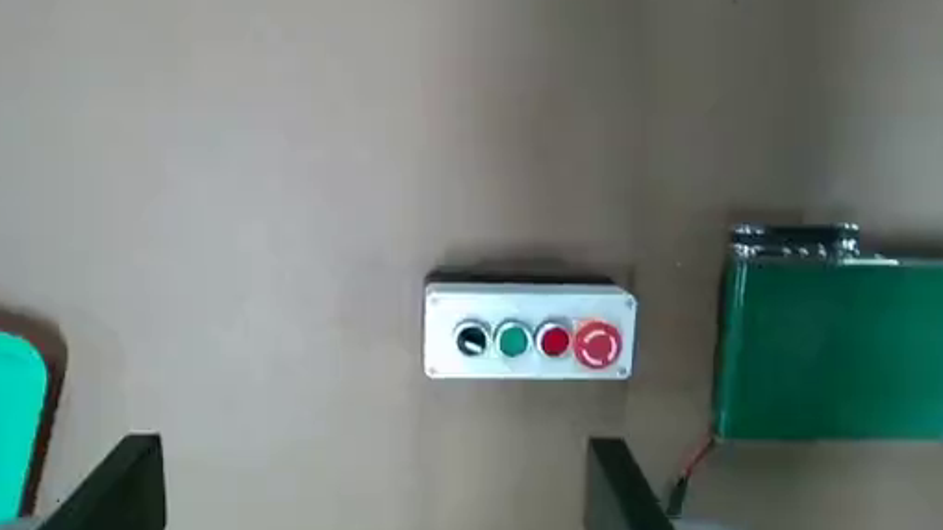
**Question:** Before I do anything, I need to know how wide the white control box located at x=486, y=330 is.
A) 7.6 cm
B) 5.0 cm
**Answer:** A)

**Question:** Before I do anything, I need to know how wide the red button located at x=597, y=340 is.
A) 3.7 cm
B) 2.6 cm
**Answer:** A)

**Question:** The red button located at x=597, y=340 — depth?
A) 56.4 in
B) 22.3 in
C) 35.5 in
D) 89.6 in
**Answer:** B)

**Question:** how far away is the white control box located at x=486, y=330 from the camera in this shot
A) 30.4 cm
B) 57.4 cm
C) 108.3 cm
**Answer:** B)

